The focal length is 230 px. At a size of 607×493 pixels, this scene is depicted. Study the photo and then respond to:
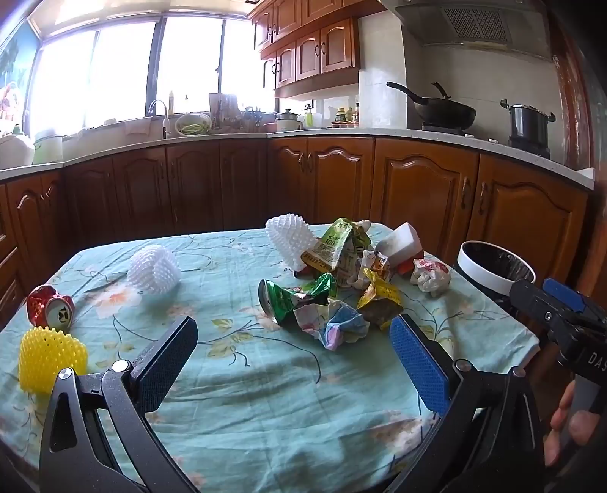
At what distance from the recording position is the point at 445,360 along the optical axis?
0.217 ft

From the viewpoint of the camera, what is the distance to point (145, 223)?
4.081ft

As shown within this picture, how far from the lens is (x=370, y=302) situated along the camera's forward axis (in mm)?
238

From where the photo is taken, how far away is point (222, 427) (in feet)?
0.451

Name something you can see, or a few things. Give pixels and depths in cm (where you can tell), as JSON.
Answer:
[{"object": "white net", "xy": [153, 269]}, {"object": "cloth", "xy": [265, 379], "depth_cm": 18.6}]

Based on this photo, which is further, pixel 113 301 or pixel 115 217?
pixel 115 217

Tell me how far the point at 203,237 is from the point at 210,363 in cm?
35.0

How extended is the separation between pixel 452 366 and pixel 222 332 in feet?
0.761

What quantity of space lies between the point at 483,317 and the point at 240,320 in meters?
0.338

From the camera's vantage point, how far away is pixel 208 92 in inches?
63.40

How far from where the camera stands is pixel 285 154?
1399 millimetres

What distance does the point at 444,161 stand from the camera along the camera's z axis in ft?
2.135

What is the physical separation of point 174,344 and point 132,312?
0.245 meters

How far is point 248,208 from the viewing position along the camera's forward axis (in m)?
1.634

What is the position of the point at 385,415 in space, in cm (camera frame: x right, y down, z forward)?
(7.6, 13.5, 14.3)

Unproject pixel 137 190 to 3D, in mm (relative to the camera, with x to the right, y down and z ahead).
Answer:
(-927, -350, 1154)

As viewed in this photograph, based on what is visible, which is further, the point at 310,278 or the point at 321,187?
the point at 321,187

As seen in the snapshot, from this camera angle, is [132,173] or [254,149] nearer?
[132,173]
